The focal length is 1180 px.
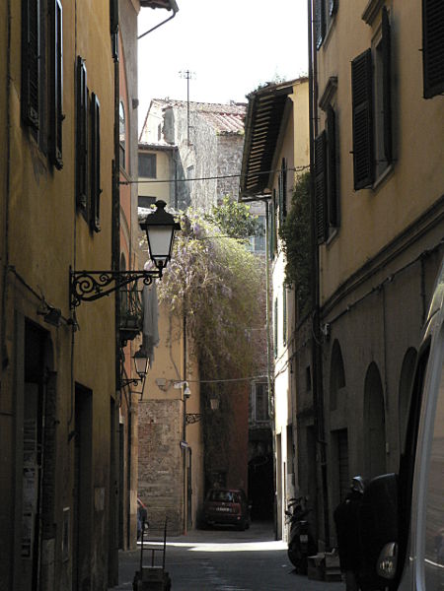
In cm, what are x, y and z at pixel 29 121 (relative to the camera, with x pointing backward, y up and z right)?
(-760, 112, -124)

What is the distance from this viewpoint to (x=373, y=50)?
13.7 m

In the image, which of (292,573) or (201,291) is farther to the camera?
(201,291)

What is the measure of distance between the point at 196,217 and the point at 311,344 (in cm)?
1923

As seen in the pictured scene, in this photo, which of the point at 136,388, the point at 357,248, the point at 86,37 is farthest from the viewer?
the point at 136,388

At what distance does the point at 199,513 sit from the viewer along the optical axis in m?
39.9

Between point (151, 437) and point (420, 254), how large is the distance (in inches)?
1027

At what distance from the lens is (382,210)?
1345 centimetres

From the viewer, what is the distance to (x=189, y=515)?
124 ft

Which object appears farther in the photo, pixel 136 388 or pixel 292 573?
pixel 136 388

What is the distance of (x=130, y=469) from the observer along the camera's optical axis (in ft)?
85.2

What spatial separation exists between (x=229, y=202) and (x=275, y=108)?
931 inches

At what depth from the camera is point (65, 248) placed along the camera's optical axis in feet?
32.9

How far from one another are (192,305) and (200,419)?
16.5 ft

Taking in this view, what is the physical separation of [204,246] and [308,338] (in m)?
17.4

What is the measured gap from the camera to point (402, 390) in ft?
41.8

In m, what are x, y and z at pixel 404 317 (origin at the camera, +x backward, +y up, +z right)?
(-12.37, -0.23, 1.91)

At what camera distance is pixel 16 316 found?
7.38m

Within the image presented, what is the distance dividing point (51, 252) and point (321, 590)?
8215mm

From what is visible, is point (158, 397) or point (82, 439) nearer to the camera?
point (82, 439)

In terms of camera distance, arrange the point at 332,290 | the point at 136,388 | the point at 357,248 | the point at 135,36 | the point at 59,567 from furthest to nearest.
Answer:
the point at 136,388 → the point at 135,36 → the point at 332,290 → the point at 357,248 → the point at 59,567

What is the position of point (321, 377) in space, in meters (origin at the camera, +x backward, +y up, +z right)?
(-19.25, -1.34, 1.62)

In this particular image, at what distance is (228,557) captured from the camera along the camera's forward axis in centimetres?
2364
